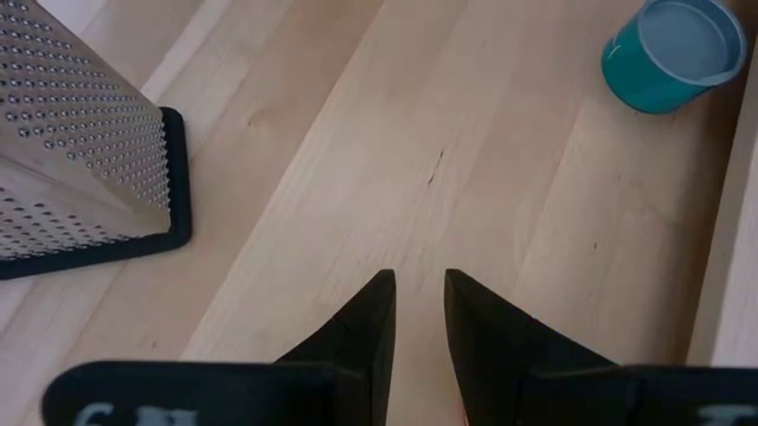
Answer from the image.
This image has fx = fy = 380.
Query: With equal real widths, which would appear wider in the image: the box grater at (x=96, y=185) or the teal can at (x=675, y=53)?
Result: The box grater
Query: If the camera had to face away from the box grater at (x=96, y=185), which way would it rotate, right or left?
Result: Right
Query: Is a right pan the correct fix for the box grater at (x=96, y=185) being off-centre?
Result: No
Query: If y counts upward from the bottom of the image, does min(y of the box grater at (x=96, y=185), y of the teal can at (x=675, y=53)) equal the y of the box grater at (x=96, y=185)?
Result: Yes
